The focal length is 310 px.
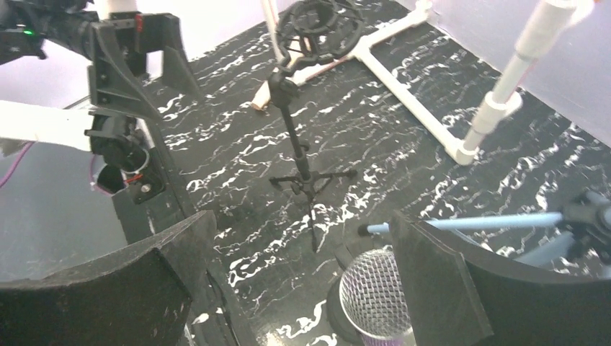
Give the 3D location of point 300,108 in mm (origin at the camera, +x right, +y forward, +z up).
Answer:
(-14, 710, 154)

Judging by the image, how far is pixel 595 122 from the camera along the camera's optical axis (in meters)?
0.562

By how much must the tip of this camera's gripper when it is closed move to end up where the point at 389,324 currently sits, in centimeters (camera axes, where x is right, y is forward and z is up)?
(4.8, 2.2, -6.2)

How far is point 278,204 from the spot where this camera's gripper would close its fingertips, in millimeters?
459

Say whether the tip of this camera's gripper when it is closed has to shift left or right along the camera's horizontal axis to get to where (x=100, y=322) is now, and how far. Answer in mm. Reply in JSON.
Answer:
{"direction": "left", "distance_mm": 42}

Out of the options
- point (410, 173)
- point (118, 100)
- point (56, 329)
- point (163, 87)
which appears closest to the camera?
point (56, 329)

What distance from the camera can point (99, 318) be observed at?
6.6cm

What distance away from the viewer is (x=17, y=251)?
642mm

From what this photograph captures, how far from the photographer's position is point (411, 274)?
0.119 meters

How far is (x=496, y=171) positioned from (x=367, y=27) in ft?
1.584

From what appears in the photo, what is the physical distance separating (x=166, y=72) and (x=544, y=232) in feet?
2.131

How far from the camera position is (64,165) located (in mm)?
734

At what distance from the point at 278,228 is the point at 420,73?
0.471 meters

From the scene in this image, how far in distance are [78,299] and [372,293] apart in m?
0.149

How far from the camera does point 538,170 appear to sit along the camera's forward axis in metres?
0.559

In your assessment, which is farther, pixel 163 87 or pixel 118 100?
pixel 163 87

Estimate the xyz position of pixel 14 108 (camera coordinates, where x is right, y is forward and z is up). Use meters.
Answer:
(-0.493, 0.521, 0.114)

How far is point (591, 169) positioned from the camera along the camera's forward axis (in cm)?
54.5

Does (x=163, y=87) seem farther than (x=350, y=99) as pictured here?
Yes

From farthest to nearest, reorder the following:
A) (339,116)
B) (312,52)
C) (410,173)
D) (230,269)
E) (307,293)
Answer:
(339,116) > (410,173) > (230,269) > (307,293) > (312,52)

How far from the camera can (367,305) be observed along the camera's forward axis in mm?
175

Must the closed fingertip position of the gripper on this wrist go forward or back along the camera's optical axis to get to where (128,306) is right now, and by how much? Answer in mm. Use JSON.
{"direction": "back", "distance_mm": 73}

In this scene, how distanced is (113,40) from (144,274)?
36.3 cm

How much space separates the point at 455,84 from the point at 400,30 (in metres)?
0.204

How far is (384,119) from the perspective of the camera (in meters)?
0.661

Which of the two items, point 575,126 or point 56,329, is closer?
point 56,329

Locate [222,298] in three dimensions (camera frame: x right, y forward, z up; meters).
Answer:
(-0.145, 0.539, -0.211)
